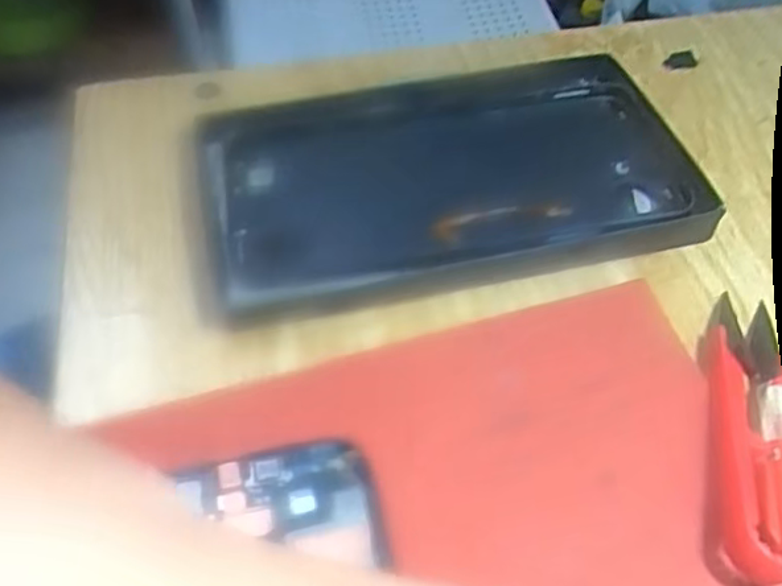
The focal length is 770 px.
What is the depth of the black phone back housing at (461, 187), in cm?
27.5
